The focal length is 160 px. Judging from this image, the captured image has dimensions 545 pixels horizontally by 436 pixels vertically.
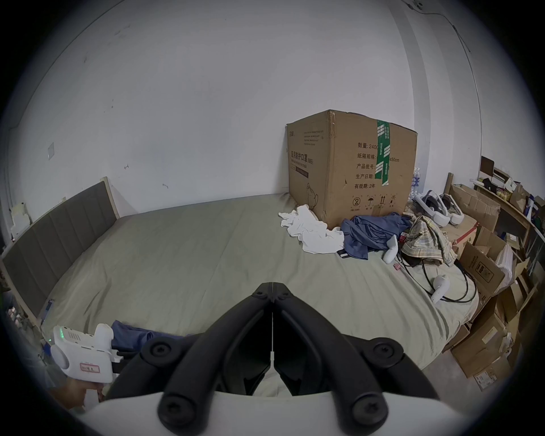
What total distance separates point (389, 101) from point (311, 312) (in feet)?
5.92

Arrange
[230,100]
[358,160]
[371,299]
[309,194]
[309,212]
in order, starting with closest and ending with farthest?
[371,299], [358,160], [309,212], [309,194], [230,100]

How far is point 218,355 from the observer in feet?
0.14

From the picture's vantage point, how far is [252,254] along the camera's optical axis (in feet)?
1.87

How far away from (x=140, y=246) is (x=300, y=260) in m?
0.75

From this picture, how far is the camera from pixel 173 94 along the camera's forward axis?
748 millimetres

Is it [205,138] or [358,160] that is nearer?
[358,160]

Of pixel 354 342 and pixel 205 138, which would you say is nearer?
pixel 354 342

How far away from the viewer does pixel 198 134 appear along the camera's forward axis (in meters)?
0.92

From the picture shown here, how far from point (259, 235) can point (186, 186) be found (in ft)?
2.48

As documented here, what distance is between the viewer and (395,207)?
2.220ft

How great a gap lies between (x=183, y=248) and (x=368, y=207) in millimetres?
830

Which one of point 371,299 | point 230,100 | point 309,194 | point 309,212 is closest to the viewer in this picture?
point 371,299

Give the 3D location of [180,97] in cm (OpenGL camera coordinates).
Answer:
(-61.9, 81.8, -77.1)

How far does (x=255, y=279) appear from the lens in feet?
1.52

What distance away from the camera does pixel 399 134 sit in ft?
1.67

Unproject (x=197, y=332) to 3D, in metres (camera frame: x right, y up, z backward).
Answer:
(-0.182, -0.276, -0.301)

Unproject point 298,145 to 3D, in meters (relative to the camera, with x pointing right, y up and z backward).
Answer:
(0.145, 0.410, -0.841)

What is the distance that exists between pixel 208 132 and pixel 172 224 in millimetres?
639

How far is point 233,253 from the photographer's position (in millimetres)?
575

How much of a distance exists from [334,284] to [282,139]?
38.18 inches

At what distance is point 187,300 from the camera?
38.5 centimetres

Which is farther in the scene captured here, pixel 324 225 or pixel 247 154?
pixel 247 154
